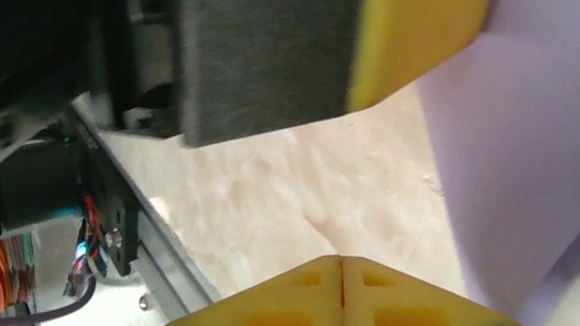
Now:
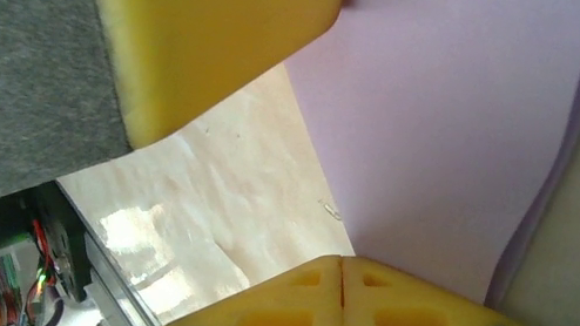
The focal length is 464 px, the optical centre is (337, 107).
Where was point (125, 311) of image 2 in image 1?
[173, 285]
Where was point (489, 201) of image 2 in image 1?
out of view
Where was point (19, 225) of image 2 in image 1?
[72, 199]
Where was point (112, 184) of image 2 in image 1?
[189, 165]
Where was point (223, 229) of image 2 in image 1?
[316, 205]
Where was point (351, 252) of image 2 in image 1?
[449, 223]
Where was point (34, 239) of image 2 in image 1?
[84, 214]
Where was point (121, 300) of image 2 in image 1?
[172, 275]
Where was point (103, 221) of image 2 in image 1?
[169, 199]
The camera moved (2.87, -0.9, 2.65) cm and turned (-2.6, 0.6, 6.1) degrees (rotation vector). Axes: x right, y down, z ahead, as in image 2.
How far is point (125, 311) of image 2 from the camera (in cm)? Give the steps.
In image 1: (173, 285)
Lens distortion: small
With the camera's turn undone = (173, 285) rotated by (2.6, -0.6, -6.1) degrees = (189, 278)
Shift in x = 189 − 125 = 64 px
Pixels from centre = 189 − 337 = -148 px
Depth = (focal length × move right − pixels from centre × move ahead) / shift = (464 × 2.87 − (-148) × 2.65) / 64 = (1331.68 − (-392.2)) / 64 = 1723.88 / 64 = 26.9 cm
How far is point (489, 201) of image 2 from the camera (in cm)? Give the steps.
In image 1: out of view, so can't triangulate
Depth ≈ 7.1 cm
